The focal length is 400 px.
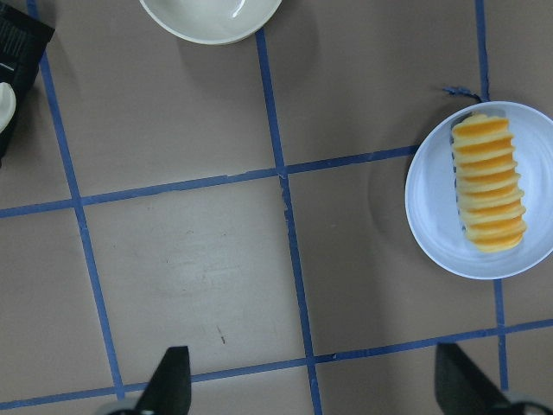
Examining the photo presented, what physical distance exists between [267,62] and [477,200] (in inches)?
10.84

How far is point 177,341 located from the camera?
1.624ft

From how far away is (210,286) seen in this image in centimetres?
48.5

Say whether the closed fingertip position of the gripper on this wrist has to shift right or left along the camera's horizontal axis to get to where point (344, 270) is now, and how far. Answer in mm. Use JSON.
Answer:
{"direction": "right", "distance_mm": 67}

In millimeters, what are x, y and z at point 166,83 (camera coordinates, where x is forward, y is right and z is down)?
(448, -126, -141)

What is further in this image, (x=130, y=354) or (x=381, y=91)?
(x=130, y=354)

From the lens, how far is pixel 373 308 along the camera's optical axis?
0.494 meters

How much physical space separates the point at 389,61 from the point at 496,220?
0.691 feet

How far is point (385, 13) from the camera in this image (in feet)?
1.449

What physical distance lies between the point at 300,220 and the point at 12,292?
0.357m

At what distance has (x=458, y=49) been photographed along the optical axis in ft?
1.475

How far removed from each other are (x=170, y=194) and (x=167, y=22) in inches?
7.23

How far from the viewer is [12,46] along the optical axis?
0.414m

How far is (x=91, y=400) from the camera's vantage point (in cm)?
50.4

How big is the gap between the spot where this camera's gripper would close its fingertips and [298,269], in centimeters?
32.4

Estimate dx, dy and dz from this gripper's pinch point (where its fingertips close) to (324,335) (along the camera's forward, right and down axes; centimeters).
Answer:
(33.7, 4.4, 10.0)

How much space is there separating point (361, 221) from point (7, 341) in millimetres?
457

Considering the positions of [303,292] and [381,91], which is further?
[303,292]

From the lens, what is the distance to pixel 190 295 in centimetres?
48.6

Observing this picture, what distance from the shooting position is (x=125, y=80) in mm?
447

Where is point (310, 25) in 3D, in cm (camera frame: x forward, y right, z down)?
(44.2, 3.5, -20.2)

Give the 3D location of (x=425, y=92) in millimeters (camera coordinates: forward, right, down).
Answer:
(456, 167, -133)

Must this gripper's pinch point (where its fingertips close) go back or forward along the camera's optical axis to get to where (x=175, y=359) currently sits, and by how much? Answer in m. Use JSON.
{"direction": "back", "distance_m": 0.027}

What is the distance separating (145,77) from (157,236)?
18.1cm

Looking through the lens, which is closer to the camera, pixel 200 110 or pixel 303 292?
pixel 200 110
